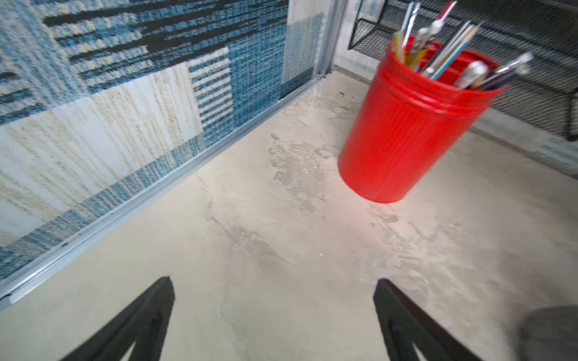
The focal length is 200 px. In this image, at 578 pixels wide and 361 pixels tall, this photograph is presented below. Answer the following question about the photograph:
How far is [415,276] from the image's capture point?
0.734 feet

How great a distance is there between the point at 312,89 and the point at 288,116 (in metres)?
0.116

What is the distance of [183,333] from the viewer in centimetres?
17.9

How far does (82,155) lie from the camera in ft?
0.748

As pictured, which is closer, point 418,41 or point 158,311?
point 158,311

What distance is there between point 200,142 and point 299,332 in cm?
29.8

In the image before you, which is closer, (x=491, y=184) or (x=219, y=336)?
(x=219, y=336)

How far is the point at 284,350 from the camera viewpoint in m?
0.178

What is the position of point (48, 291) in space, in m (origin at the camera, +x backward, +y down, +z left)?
(-0.192, 0.104, 0.221)

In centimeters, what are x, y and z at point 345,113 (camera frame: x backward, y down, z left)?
(-40.1, -11.6, -13.0)

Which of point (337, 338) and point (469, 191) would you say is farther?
point (469, 191)

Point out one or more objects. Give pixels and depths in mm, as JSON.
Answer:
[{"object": "red pen cup", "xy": [403, 134], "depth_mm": 199}]

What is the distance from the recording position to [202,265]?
215 millimetres

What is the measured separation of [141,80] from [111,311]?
0.226m

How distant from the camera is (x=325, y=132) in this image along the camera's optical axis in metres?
0.363

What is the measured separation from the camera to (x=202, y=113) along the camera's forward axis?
32.6cm

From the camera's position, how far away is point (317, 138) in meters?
0.351
